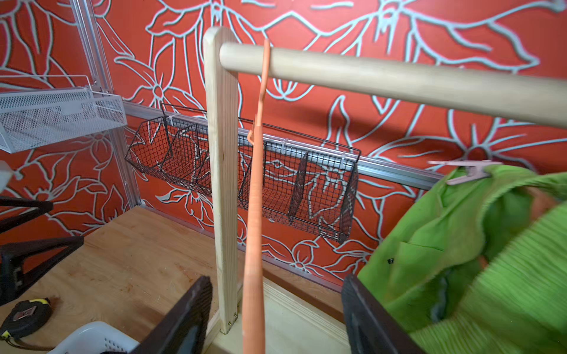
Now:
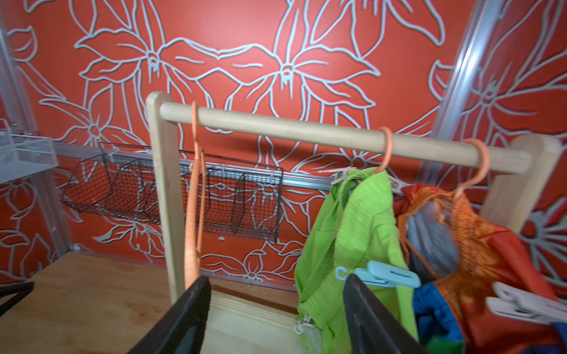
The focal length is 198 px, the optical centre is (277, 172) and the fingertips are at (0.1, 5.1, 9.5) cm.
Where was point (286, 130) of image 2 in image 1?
[423, 84]
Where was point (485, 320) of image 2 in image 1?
out of view
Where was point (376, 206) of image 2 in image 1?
out of view
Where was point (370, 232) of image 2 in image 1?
out of view
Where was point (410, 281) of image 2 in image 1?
out of view
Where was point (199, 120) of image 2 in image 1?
[272, 68]
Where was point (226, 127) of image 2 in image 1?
[309, 78]
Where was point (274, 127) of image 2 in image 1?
[399, 78]
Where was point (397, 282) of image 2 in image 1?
out of view
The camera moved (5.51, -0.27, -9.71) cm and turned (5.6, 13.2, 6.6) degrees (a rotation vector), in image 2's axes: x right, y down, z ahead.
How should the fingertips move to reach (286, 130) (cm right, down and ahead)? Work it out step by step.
In image 1: (423, 84)
Lens distortion: small
Corrected for the turn = (423, 84) rotated by (-5.6, -13.2, -6.6) degrees = (350, 104)
Shift in x = 350 - 286 = 64 px
Pixels from centre = 350 - 277 = 73 px
Depth = (focal length × move right - pixels from centre × move ahead) / shift = (198 × 5.51 - 73 × (-9.71)) / 64 = (1090.98 - (-708.83)) / 64 = 1799.81 / 64 = 28.1 cm
Right of the camera ≈ 1.3 cm
Down from the camera ≈ -5.6 cm
Offset = (right, down, depth) - fingertips = (1.3, -5.6, 28.1) - (0.1, 5.1, 9.5) = (1.2, -10.7, 18.6) cm
Would closing now pinch that exact spot? no
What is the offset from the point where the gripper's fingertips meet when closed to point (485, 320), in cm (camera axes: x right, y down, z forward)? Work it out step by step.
In image 1: out of view, so can't triangulate
Depth by eye ≈ 20.6 cm
Right of the camera ≈ 21.7 cm
Down from the camera ≈ 14.4 cm
Offset = (right, down, depth) - fingertips = (21.7, 14.4, 20.6) - (0.1, 5.1, 9.5) = (21.6, 9.3, 11.1) cm
Would closing now pinch that exact spot? no
